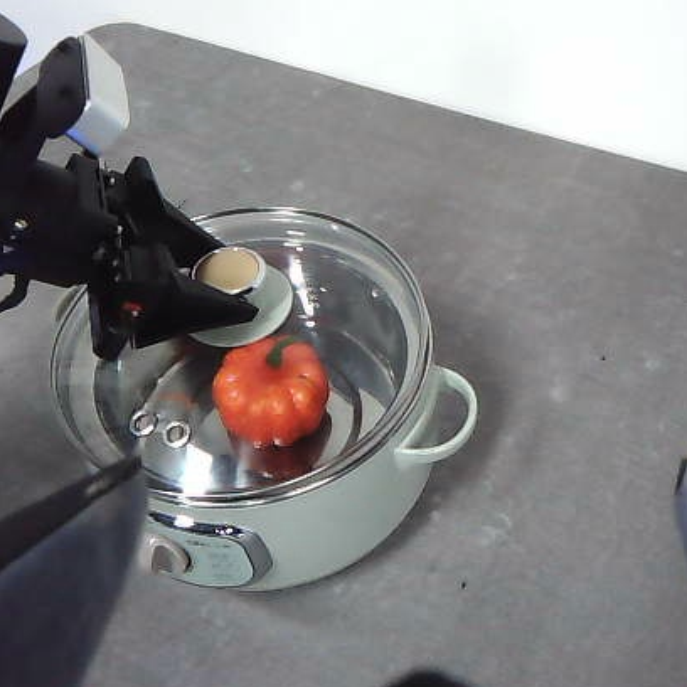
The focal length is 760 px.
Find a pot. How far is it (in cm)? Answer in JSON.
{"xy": [305, 512], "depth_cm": 44.1}
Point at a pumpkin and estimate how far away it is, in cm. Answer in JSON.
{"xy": [271, 389], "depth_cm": 51.2}
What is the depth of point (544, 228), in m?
0.773
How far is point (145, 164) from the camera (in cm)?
44.0
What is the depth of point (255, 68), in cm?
96.7
